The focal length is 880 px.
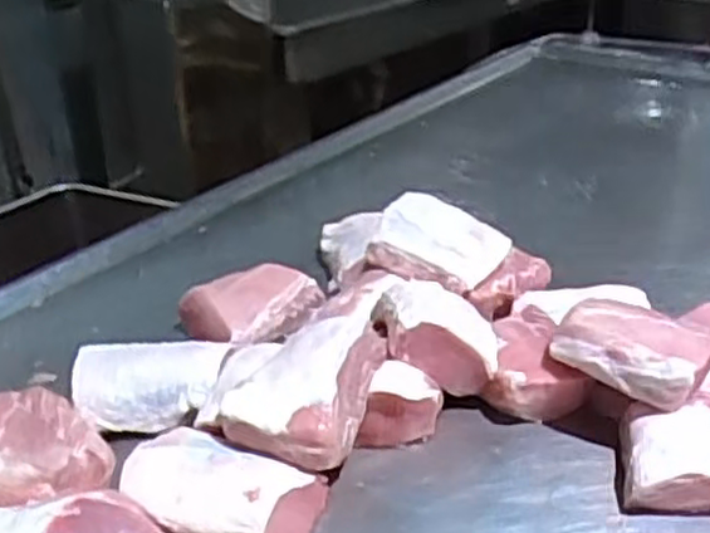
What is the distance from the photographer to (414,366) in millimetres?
973

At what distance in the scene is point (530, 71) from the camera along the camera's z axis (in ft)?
8.019

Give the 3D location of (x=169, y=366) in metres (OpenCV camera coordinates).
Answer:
(-0.211, 0.117, 1.035)

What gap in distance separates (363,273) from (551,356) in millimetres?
339

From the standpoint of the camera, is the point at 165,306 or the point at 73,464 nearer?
the point at 73,464

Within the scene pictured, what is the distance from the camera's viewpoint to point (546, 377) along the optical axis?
936 millimetres

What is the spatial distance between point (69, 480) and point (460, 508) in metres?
0.385

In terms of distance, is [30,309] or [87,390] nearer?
[87,390]

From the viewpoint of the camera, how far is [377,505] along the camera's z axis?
86.6 centimetres

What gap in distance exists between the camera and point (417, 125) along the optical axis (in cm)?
212.9

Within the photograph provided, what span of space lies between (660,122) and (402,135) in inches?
28.60

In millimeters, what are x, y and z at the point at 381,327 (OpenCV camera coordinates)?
(33, 74, 1052)

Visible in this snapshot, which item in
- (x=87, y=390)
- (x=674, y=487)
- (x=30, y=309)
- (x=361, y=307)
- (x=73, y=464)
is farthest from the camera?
(x=30, y=309)

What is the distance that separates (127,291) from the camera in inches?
55.11

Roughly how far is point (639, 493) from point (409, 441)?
253 millimetres

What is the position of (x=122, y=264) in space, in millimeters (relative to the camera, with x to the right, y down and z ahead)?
(-368, 2, 1472)

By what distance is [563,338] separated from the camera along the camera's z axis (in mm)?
931

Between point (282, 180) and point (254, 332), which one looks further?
point (282, 180)

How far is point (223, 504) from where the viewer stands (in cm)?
81.4

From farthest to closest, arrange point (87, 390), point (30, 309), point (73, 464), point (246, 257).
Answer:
point (246, 257)
point (30, 309)
point (87, 390)
point (73, 464)

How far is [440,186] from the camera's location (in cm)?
171.0

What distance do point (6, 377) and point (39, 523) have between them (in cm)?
42.2

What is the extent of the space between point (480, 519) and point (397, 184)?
955mm
